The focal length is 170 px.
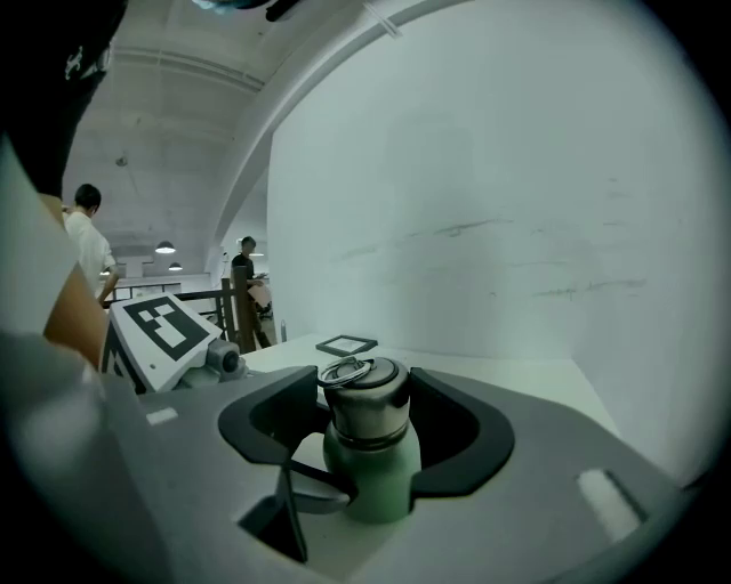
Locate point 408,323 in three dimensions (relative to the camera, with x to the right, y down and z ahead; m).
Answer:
(0.107, 0.094, 0.432)

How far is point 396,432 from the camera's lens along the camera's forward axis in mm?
80

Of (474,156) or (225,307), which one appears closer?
(474,156)

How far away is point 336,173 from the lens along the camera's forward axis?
21.63 inches

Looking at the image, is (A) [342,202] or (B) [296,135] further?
(B) [296,135]

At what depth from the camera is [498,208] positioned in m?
0.282

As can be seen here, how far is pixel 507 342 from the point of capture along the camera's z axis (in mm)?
288

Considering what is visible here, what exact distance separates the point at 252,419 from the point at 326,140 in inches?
33.44

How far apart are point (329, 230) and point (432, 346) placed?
491 millimetres

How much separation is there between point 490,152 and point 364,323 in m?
0.551

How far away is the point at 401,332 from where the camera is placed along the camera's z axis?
1.464 feet

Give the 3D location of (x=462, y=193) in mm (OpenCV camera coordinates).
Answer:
(209, -206, 323)

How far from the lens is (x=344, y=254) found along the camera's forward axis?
550 millimetres

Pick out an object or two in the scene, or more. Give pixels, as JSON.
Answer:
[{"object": "small green bottle", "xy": [374, 485]}, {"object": "wire ring", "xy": [342, 371]}]

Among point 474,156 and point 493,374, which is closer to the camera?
point 493,374

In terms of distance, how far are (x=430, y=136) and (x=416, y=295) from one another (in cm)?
41.6

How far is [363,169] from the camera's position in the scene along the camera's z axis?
18.74 inches

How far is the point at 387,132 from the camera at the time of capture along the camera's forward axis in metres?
0.412
